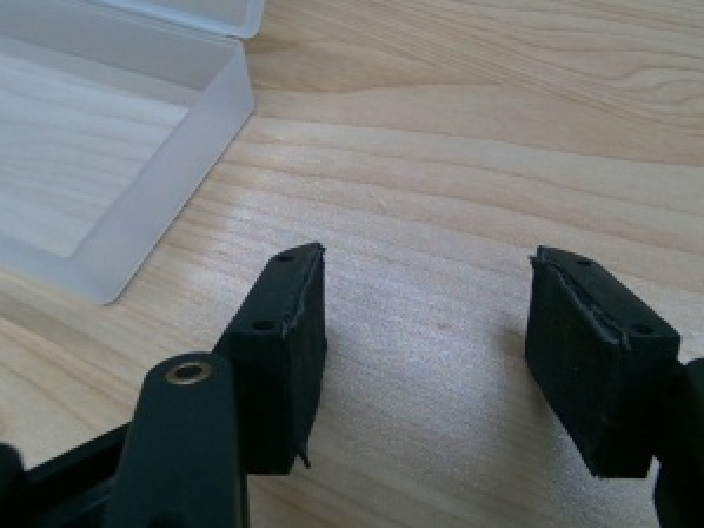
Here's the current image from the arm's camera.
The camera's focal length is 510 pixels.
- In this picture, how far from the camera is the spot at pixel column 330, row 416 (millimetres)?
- Around 102mm.
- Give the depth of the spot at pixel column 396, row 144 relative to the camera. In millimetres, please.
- Looks like 138mm.
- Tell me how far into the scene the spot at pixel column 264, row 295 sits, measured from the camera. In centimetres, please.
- Close to 7.9cm.
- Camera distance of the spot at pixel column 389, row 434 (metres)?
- The depth is 0.099m.
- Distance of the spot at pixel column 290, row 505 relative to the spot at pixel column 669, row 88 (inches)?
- Around 6.0in, point to point.
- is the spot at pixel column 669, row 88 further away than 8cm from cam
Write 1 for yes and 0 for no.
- 1
